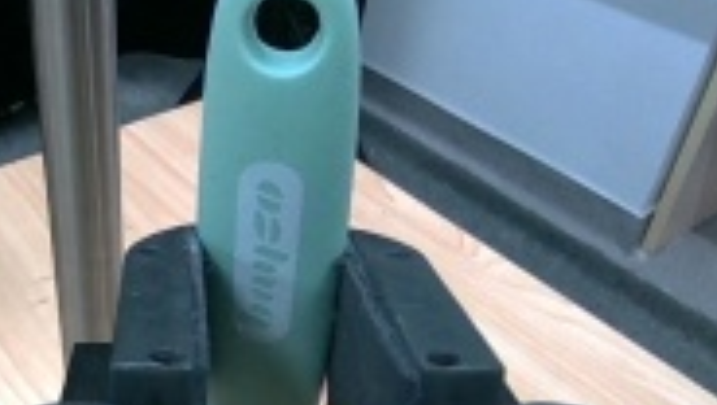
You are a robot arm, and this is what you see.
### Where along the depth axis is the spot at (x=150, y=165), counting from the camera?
0.682m

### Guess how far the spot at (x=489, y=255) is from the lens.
0.644m

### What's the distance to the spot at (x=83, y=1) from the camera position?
0.172m

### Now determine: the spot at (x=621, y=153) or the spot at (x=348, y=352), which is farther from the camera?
the spot at (x=621, y=153)

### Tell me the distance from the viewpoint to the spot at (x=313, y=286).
0.102m

